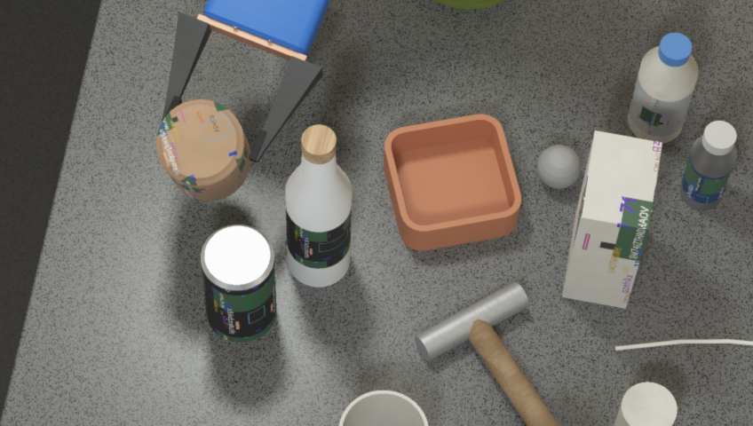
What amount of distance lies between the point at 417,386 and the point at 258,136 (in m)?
0.276

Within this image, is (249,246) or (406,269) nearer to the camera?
(249,246)

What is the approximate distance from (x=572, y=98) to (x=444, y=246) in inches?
8.34

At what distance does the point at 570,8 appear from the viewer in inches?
86.44

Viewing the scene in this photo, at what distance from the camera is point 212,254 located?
192.0 cm

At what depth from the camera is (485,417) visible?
1.985 metres

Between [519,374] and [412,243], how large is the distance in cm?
17.2

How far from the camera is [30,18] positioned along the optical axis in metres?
3.219

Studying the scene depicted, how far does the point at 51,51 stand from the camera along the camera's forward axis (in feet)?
10.475

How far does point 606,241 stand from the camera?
1929 mm

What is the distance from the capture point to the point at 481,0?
7.135 ft

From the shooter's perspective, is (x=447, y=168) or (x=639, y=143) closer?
(x=639, y=143)

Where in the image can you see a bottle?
(709, 167)

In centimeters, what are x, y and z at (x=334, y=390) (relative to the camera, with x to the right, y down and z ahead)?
(-3.9, 16.4, 199.4)

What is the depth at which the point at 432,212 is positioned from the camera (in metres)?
2.079

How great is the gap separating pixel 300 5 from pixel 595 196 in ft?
1.053

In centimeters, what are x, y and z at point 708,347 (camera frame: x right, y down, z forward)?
(31.2, 12.7, 202.3)
